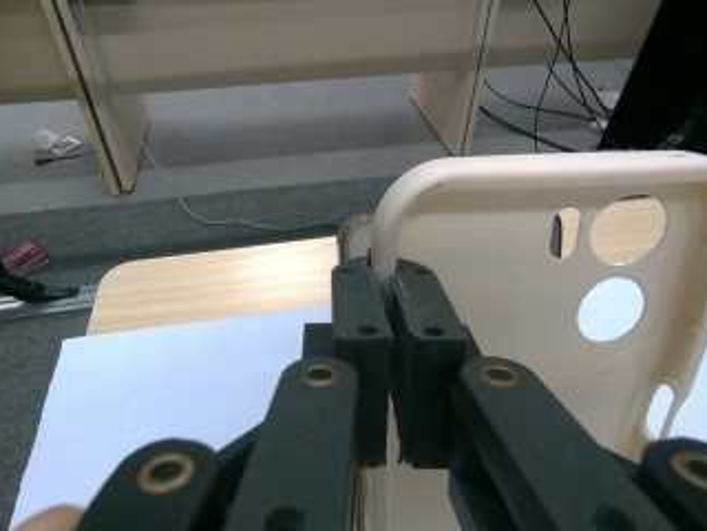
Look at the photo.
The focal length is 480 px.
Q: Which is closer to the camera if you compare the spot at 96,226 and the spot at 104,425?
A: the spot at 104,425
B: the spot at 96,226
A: A
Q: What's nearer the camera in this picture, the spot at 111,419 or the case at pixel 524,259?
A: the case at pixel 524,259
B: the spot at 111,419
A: A
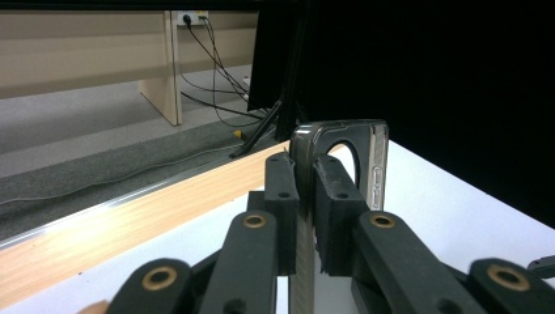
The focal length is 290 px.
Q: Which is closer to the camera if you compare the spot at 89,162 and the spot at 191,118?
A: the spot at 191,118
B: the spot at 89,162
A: B
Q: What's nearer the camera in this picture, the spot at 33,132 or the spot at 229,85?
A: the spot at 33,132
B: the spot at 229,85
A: A
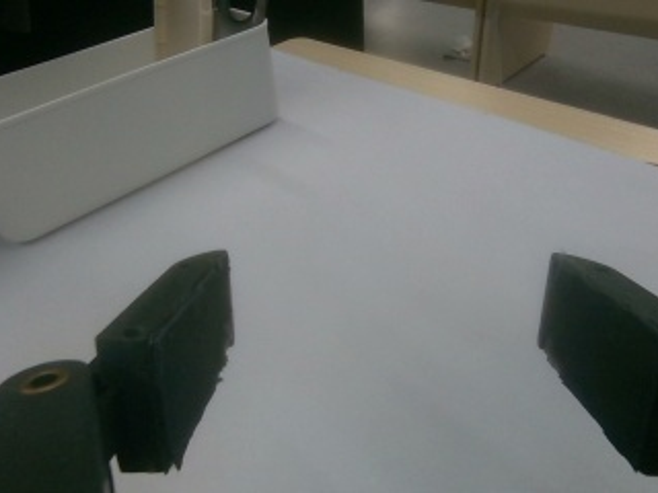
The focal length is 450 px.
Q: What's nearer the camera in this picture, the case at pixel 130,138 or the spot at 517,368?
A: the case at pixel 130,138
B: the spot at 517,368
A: B
